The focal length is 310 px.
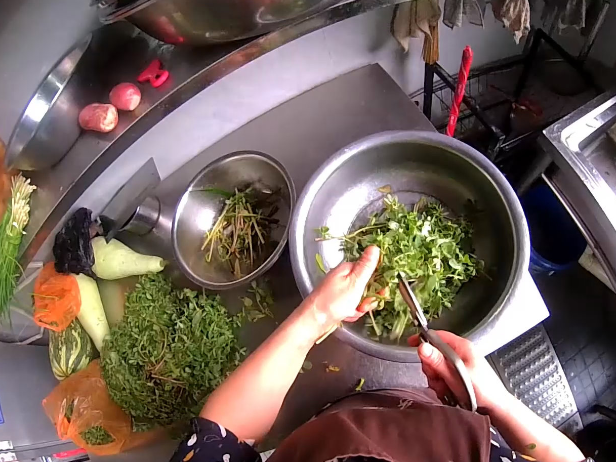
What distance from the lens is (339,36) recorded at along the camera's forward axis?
2.118ft

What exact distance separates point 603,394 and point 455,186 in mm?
1579

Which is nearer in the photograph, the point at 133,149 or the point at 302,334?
the point at 302,334

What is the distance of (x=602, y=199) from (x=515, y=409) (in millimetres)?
572

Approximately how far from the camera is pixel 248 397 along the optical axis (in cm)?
31.0

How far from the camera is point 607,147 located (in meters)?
0.671

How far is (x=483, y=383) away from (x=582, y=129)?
2.390ft

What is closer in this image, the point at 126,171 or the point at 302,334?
the point at 302,334

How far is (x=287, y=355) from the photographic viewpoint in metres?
0.328

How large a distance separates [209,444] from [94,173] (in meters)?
0.369

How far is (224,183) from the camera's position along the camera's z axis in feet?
2.236

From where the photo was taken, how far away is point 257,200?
67.7cm

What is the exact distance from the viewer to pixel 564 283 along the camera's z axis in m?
1.020

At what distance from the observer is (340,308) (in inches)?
13.43

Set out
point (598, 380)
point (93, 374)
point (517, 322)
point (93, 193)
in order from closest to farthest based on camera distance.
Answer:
point (517, 322), point (93, 374), point (93, 193), point (598, 380)

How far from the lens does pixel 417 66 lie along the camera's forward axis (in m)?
0.804

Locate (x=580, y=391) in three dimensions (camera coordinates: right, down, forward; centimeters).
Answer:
(135.6, 76.6, 93.9)

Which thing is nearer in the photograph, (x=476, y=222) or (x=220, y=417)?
(x=220, y=417)

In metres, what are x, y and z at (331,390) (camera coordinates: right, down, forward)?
(0.038, 0.295, 0.525)

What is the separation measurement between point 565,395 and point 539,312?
3.717ft

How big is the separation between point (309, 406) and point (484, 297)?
38.8 cm

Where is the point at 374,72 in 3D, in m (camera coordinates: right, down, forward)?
(0.159, -0.430, 0.741)

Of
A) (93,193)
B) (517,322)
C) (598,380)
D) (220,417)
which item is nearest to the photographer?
(220,417)
